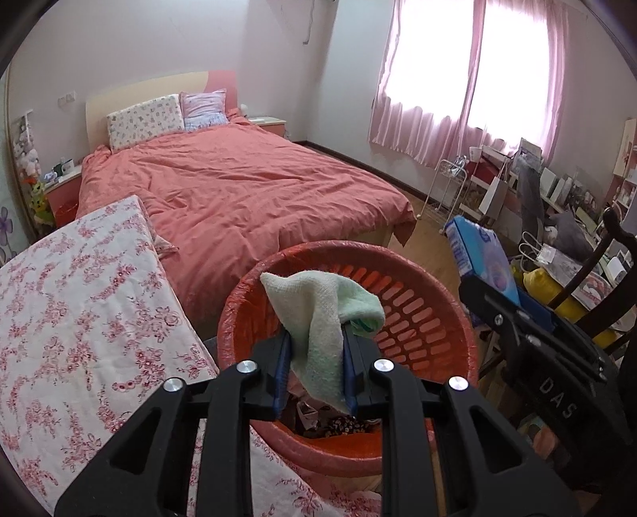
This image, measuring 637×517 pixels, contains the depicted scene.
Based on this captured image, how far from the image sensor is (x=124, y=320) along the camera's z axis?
18.2 cm

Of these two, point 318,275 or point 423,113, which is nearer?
point 318,275

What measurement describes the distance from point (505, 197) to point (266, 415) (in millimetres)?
1827

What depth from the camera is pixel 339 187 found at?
1.03 meters

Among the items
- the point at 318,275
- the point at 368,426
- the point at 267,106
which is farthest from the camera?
the point at 267,106

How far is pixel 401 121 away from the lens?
6.631 feet

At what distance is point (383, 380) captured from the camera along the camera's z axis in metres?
0.07

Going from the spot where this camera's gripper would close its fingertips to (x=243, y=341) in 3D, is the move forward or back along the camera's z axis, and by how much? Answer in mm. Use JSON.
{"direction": "forward", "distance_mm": 97}

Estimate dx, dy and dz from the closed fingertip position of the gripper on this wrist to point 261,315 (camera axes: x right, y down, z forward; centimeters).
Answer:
(-6.7, 3.2, 15.6)

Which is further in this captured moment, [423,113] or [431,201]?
[431,201]

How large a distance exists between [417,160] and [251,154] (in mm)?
1561

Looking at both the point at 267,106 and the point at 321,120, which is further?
the point at 321,120

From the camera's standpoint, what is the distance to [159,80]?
1.36 metres

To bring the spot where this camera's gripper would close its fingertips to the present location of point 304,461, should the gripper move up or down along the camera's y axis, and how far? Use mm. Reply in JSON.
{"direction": "down", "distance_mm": 114}

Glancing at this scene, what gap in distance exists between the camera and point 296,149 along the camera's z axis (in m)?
1.44

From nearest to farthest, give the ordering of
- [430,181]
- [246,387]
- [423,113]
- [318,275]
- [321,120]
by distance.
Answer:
[246,387]
[318,275]
[423,113]
[430,181]
[321,120]

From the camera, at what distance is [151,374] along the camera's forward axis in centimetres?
15.3

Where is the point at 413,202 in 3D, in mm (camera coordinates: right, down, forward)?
(913, -548, 2184)

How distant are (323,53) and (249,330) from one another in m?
3.30

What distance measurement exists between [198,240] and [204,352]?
0.54m

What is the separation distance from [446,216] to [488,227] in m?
0.53

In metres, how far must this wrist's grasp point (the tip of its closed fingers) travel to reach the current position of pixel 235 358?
0.10

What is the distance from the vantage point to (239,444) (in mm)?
44

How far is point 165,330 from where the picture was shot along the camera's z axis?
0.616ft

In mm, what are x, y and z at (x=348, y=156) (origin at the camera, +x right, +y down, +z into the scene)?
(372, -1219, 2716)

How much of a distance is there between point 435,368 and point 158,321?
328 mm

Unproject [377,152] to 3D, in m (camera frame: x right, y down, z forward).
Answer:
(0.647, -1.156, 2.437)
